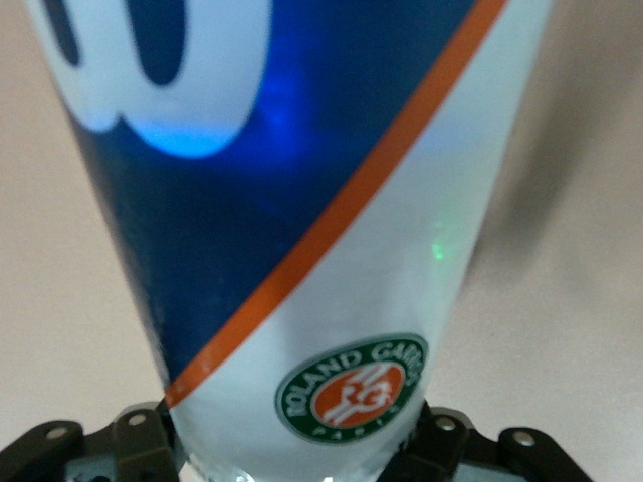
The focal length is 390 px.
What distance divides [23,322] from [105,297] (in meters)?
0.045

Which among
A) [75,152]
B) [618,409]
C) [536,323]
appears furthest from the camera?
[618,409]

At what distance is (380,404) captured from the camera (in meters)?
0.072

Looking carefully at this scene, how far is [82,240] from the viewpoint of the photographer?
13.6cm

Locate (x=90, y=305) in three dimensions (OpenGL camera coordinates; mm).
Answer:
(-94, -24, -156)

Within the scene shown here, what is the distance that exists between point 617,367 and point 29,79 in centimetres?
23.3

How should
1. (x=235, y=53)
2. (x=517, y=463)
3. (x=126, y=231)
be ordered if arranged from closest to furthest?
(x=235, y=53)
(x=126, y=231)
(x=517, y=463)

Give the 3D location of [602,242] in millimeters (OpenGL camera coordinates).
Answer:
(91, 1, -127)

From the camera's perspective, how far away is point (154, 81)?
1.68 inches

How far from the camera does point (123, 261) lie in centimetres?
12.4

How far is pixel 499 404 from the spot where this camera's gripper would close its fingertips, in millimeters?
94

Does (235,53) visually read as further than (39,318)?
No

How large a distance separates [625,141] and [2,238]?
20.2cm

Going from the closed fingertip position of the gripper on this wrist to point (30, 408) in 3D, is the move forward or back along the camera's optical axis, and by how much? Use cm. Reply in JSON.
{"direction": "forward", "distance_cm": 4.1}

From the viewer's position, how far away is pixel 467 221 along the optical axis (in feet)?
0.238

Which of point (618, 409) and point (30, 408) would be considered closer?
point (618, 409)

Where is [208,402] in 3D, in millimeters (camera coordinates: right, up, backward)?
(-22, -30, -74)

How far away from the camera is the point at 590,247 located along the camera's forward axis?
12.8 centimetres

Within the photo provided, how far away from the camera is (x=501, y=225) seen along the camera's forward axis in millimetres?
125

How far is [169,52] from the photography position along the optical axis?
0.135ft

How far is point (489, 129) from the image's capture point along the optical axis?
0.205 feet

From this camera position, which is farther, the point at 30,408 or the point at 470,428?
the point at 30,408

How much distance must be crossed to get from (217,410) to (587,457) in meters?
0.226

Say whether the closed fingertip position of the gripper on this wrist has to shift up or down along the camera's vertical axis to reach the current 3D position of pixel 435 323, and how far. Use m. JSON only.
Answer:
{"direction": "up", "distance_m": 0.044}

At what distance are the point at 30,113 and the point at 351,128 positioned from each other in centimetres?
11.1

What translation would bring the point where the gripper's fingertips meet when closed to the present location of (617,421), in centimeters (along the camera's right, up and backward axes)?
(15.1, -2.3, -2.2)

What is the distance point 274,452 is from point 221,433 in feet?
0.038
